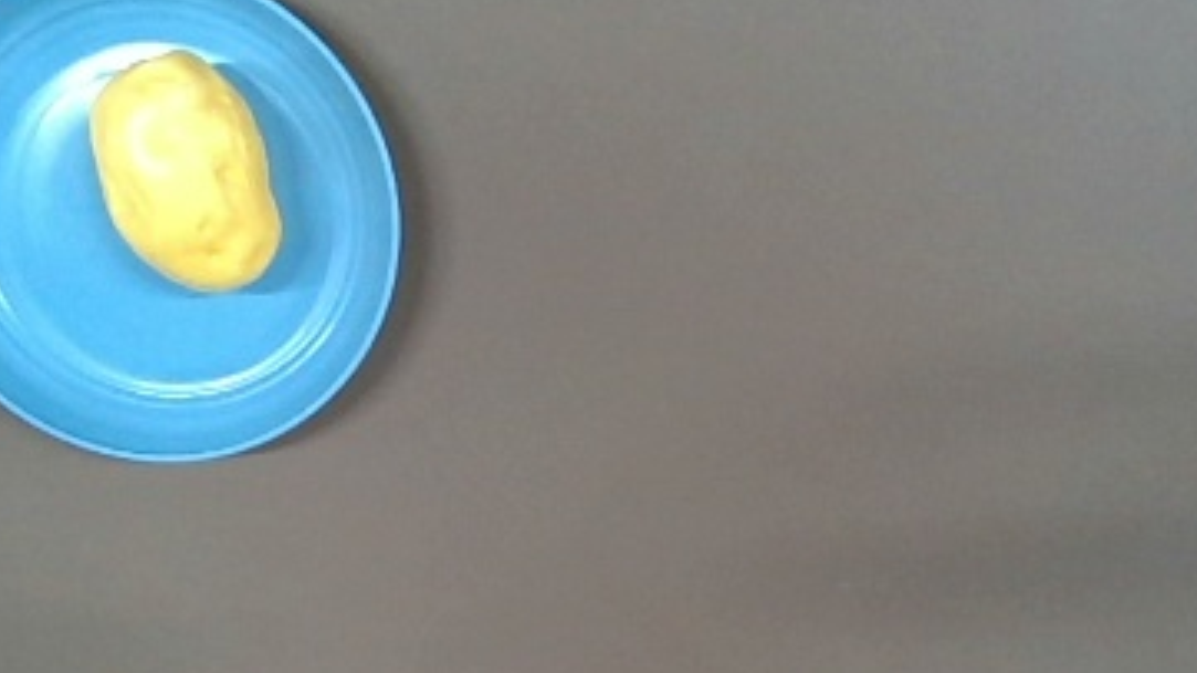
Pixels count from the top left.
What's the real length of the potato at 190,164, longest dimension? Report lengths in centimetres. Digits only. 8.9
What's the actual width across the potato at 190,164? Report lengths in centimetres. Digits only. 6.1
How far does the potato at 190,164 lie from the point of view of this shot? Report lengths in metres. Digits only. 0.475
